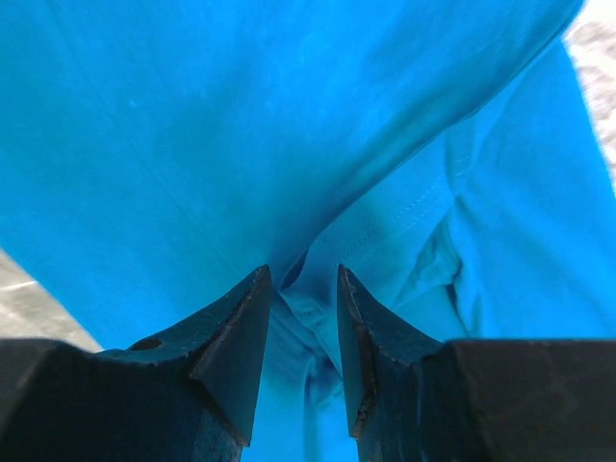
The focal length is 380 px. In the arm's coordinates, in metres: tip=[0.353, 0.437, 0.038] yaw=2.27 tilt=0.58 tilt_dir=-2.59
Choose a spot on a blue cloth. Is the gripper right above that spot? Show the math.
Blue cloth: pixel (191, 143)
Spot straight below the gripper: (301, 268)
Error right in the picture ≈ -0.041 m
Error up in the picture ≈ 0.051 m
Picture right, in the arm's axes = (cos(yaw), sin(yaw)) = (cos(2.27), sin(2.27)) = (-0.644, 0.765)
Picture up, in the arm's axes = (-sin(yaw), cos(yaw)) = (-0.765, -0.644)
Move = error right × picture right + error up × picture up = -0.041 × (-0.644, 0.765) + 0.051 × (-0.765, -0.644) = (-0.013, -0.064) m
Target = tip + move = (0.353, 0.437) + (-0.013, -0.064) = (0.340, 0.373) m
Length of the move = √((-0.013)² + (-0.064)²) = 0.065 m
Lined up (within 0.02 m)? 0.065 ≥ 0.02, so no
